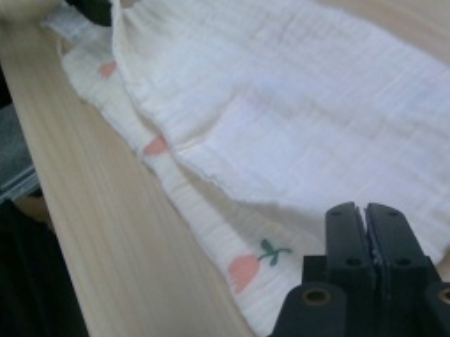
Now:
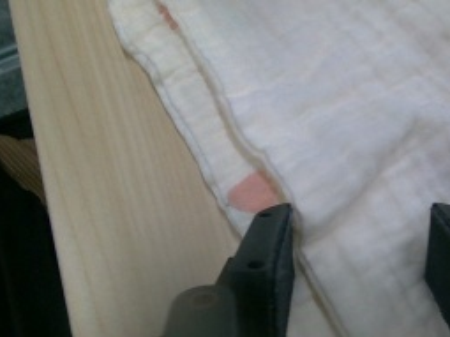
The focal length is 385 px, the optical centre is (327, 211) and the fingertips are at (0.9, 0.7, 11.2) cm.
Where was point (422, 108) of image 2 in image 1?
[241, 77]
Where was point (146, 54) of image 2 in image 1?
[92, 96]
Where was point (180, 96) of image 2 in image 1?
[113, 111]
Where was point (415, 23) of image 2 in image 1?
[237, 36]
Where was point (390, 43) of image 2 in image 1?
[225, 50]
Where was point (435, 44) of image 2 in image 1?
[247, 43]
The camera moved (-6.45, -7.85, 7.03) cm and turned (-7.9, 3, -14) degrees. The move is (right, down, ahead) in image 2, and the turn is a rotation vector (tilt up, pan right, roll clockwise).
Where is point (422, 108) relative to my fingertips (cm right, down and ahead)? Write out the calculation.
Match in image 1: (241, 77)
Lens distortion: small
Without the rotation = (241, 77) rotated by (7.9, -3, 14) degrees = (258, -9)
Parallax in x = 258 - 422 = -164 px
Pixels from centre = 258 - 327 = -69 px
Depth = (focal length · move right - pixels from centre · move ahead) / parallax = (385 · (-6.45) - (-69) · 7.03) / (-164) = (-2483.25 - (-485.07)) / (-164) = -1998.18 / (-164) = 12.2 cm
Right of the camera = (x - centre x) · depth / focal length = (422 - 327) · 12.2 / 385 = 3.0 cm
Down from the camera = (y - centre y) · depth / focal length = (108 - 211) · 12.2 / 385 = -3.3 cm
From the fingertips = (right, down, depth) - fingertips = (3.0, -3.3, 12.2) - (0.9, 0.7, 11.2) = (2.1, -4.0, 1.0) cm
Between the fingers? no
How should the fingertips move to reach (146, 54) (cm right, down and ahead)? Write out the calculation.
Match in image 1: (92, 96)
Lens distortion: small
Without the rotation = (92, 96) rotated by (7.9, -3, 14) degrees = (93, -32)
Parallax in y = -32 - 54 = -86 px
Pixels from centre = -32 - 211 = -243 px
Depth = (focal length · move down - pixels from centre · move ahead) / parallax = (385 · (-7.85) - (-243) · 7.03) / (-86) = (-3022.25 - (-1708.29)) / (-86) = -1313.96 / (-86) = 15.3 cm
Right of the camera = (x - centre x) · depth / focal length = (146 - 327) · 15.3 / 385 = -7.2 cm
Down from the camera = (y - centre y) · depth / focal length = (54 - 211) · 15.3 / 385 = -6.2 cm
From the fingertips = (right, down, depth) - fingertips = (-7.2, -6.2, 15.3) - (0.9, 0.7, 11.2) = (-8.1, -6.9, 4.1) cm
Between the fingers? no
